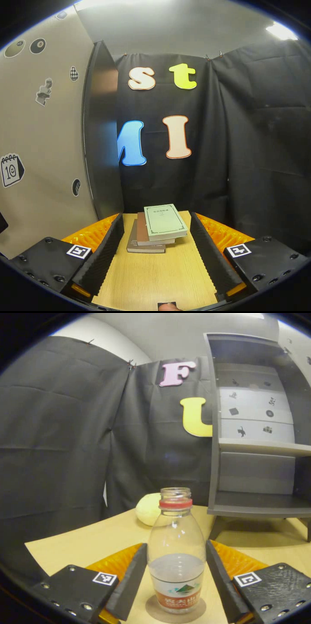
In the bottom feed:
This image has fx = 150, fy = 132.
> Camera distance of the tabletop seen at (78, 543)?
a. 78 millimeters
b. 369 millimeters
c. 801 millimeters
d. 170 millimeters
b
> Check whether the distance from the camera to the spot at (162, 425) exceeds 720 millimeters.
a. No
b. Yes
b
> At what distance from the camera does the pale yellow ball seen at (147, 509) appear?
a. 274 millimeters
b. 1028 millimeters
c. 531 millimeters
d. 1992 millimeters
c
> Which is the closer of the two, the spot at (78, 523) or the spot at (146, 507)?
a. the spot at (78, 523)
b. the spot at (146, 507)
b
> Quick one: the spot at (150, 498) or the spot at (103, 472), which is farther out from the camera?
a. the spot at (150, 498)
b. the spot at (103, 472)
b
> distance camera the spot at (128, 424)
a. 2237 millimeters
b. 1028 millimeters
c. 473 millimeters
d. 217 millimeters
b
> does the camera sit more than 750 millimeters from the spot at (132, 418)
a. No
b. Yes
b
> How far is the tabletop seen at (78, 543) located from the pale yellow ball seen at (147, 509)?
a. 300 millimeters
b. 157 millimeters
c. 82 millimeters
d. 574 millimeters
a
